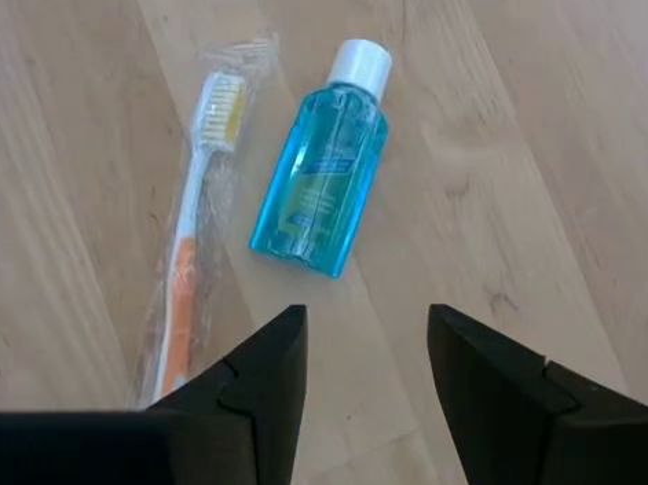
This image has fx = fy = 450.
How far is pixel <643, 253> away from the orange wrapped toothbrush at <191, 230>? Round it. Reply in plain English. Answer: A string stretched from pixel <643, 253> to the orange wrapped toothbrush at <191, 230> would measure 19 cm.
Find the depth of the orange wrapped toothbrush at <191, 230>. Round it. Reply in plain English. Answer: The orange wrapped toothbrush at <191, 230> is at a depth of 17 cm.
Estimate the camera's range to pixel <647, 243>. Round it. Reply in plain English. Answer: Pixel <647, 243> is at a depth of 20 cm.
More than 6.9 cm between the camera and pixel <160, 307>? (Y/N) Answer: Y.
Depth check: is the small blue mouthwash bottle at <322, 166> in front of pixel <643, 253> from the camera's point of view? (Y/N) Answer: Y.
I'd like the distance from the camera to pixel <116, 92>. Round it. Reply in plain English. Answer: From the viewpoint of this photo, pixel <116, 92> is 17 cm away.
